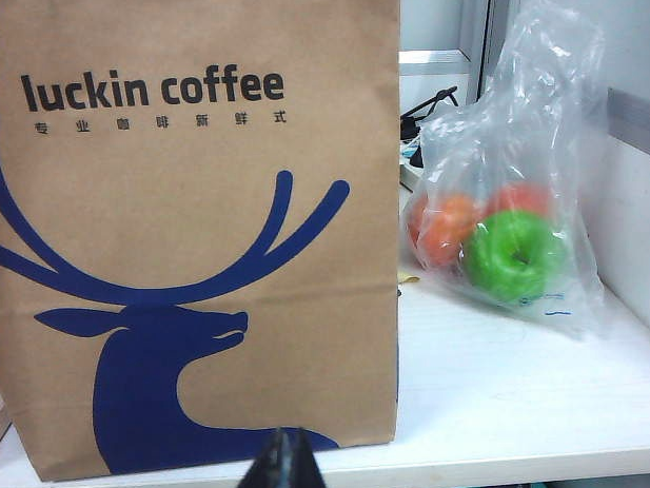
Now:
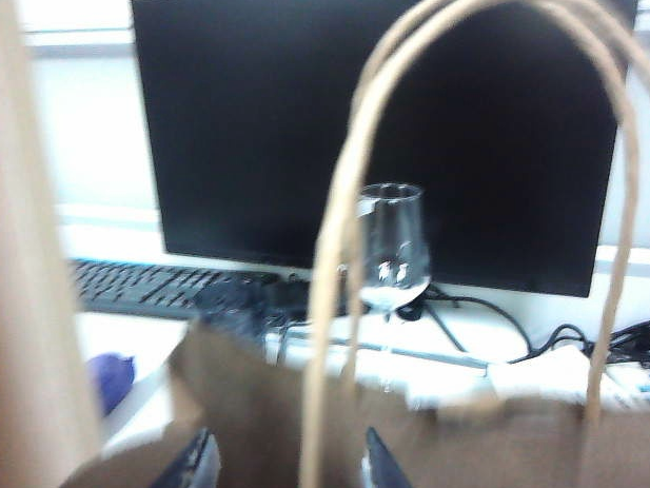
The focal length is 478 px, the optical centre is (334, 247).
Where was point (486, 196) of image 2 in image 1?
out of view
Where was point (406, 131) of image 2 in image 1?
out of view
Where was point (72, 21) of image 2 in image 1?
out of view
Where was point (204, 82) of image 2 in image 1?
out of view
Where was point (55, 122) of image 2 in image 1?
out of view
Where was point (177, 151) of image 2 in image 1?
out of view
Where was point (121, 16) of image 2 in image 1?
out of view
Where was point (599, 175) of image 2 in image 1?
out of view
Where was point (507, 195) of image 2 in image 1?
out of view
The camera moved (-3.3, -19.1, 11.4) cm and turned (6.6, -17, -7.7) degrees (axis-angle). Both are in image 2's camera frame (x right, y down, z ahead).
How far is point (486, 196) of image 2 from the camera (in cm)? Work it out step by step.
Match in image 1: out of view, so can't triangulate
Estimated depth ≈ 50.6 cm
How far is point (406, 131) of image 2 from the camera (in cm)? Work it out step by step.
Match in image 1: out of view, so can't triangulate
Estimated depth ≈ 50.2 cm
